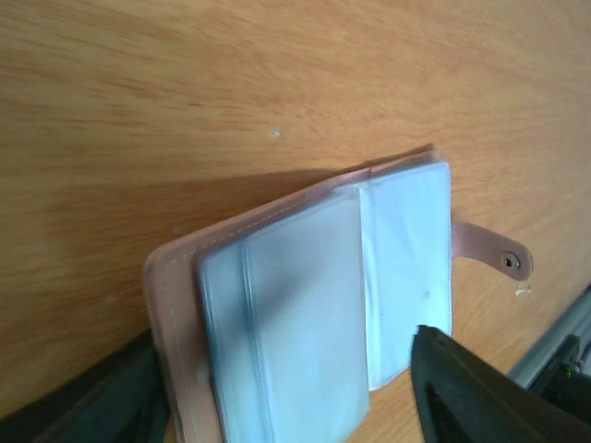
How far into the scene is the spot at (349,183), counting from the camera? Answer in cm. No need to be exact.
Answer:
14 cm
How far into the scene is the spot at (223,152), counting from the camera? Answer in cm. No need to be exact.
Answer:
11 cm
How far into the scene is the spot at (541,119), counting from the camera? Answer in cm. No need to be exact.
Answer:
29 cm
